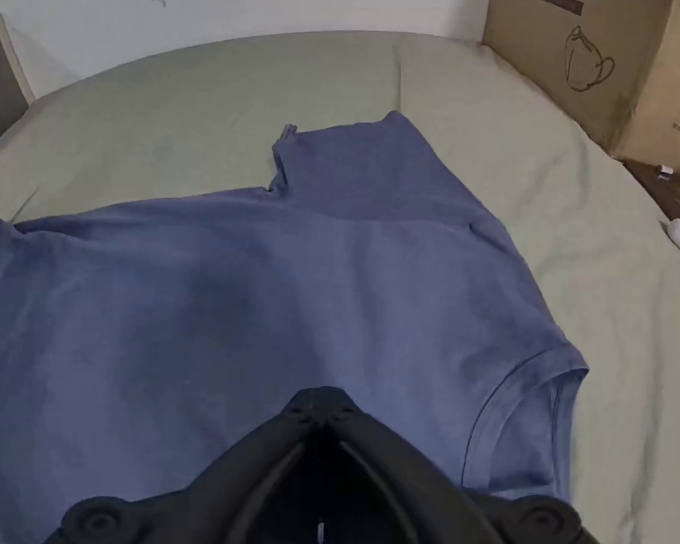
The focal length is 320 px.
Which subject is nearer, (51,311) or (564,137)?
(51,311)

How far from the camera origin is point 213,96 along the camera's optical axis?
0.436 meters

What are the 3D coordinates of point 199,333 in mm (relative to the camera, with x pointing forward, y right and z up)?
(209, -98, -44)

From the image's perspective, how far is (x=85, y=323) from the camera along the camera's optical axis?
0.678 ft

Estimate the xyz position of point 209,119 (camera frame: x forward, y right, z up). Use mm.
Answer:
(387, -179, 213)

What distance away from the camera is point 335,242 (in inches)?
10.15

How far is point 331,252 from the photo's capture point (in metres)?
0.252

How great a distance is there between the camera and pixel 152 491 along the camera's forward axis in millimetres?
144

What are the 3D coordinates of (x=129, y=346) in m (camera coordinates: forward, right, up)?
(0.199, -0.155, -0.057)

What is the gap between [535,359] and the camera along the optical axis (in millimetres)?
200

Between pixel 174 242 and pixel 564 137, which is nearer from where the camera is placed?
pixel 174 242

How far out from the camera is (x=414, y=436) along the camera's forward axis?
0.173m

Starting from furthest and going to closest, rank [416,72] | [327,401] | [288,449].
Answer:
[416,72] > [327,401] > [288,449]

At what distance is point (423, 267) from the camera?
244mm

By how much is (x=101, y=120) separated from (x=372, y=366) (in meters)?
0.600

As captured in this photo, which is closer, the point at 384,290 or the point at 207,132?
the point at 384,290

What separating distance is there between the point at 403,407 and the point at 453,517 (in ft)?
0.459

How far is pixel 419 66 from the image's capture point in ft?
1.701

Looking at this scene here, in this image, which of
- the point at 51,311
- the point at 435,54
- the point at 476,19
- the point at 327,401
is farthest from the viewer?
the point at 476,19

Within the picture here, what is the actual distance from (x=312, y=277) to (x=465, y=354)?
123 millimetres

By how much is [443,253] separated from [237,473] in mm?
227

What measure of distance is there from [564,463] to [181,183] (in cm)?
41.6

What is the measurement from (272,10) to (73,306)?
0.848 m
